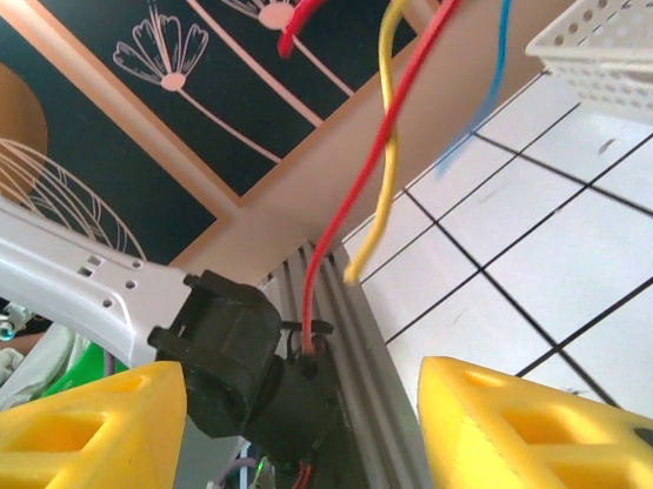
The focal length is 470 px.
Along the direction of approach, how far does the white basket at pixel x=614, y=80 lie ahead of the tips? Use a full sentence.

Measured along the approach axis, the fingertips are short of the white basket at pixel x=614, y=80 by 26.9 centimeters.

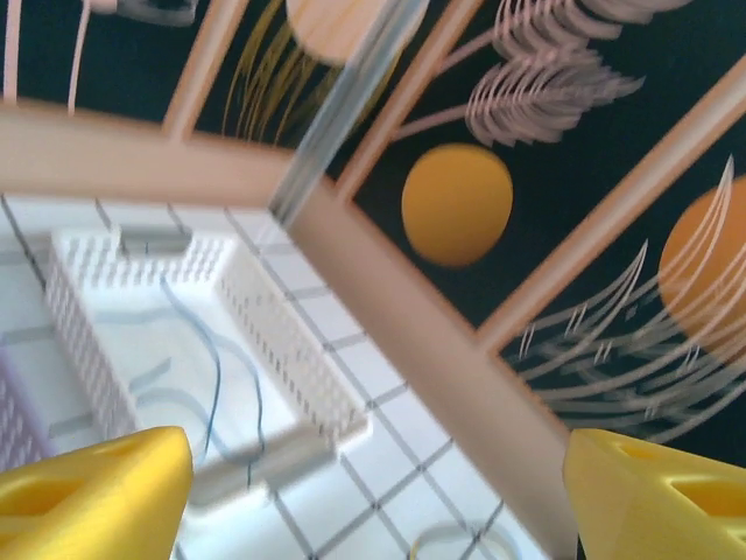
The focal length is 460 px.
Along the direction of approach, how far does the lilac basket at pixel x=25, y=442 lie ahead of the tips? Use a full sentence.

Measured along the approach axis, the fingertips are short of the lilac basket at pixel x=25, y=442 by 14.7 centimeters.

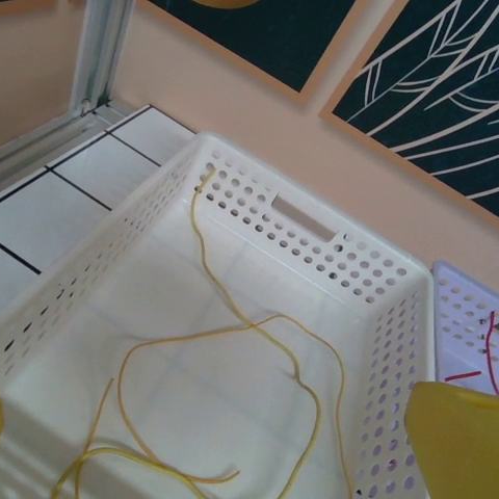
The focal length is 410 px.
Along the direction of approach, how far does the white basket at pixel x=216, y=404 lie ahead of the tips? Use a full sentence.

Measured along the approach axis, the fingertips are short of the white basket at pixel x=216, y=404 by 15.2 centimeters.

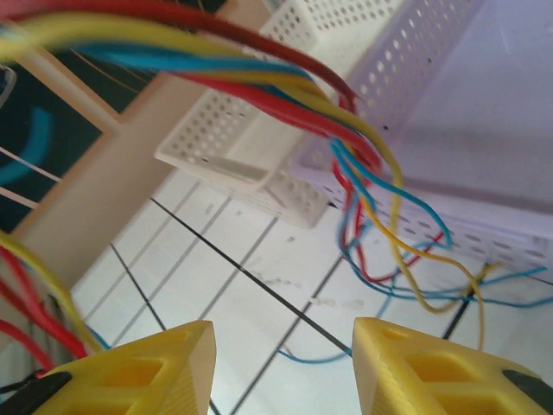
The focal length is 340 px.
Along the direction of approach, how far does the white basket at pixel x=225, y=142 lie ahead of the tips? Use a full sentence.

Measured along the approach axis, the fingertips are short of the white basket at pixel x=225, y=142 by 43.3 centimeters.

